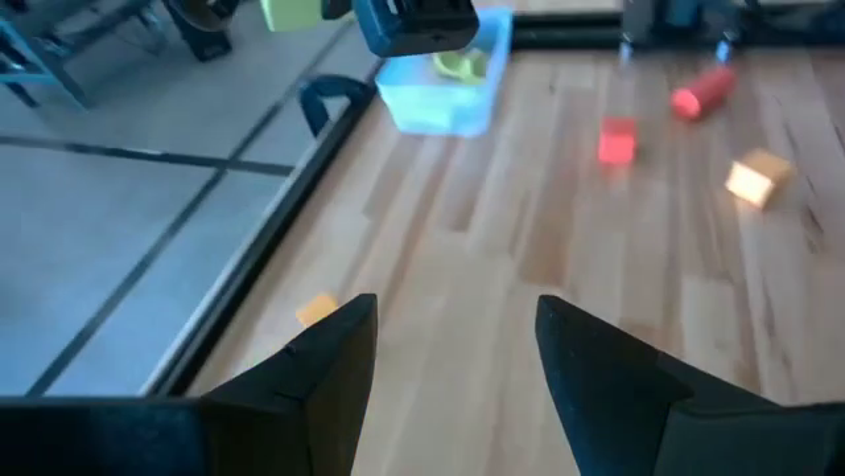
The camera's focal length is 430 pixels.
The straight-line distance between the gripper tips and the small orange block at (761,171) is 36.7 centimetres.
